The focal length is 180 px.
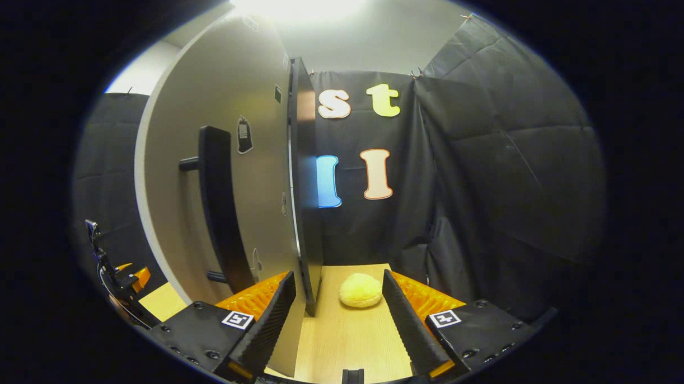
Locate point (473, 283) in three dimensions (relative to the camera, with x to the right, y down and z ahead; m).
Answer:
(0.596, 0.456, 0.529)

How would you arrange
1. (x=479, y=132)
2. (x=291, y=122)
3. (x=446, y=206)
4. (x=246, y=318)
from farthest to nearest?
1. (x=446, y=206)
2. (x=479, y=132)
3. (x=291, y=122)
4. (x=246, y=318)

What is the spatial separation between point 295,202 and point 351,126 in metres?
0.716

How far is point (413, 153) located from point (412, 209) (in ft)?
1.170

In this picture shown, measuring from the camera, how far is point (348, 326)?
380 mm

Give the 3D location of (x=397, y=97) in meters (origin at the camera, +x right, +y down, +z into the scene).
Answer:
(0.340, -0.661, 0.912)

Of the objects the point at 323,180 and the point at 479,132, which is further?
the point at 323,180

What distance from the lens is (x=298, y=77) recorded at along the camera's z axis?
0.341 m

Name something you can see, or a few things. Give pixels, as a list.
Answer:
- smooth door (225, 161)

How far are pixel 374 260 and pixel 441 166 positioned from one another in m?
0.705

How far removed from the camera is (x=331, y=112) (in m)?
0.916

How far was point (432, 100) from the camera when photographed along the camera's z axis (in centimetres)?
72.5

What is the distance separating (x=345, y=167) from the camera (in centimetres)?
93.3

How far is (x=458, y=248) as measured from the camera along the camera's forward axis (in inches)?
27.63

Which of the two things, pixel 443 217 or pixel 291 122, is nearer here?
pixel 291 122

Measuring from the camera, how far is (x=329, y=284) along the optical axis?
0.632m

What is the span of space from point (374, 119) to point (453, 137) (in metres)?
0.465

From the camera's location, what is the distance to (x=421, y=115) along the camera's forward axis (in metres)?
0.885
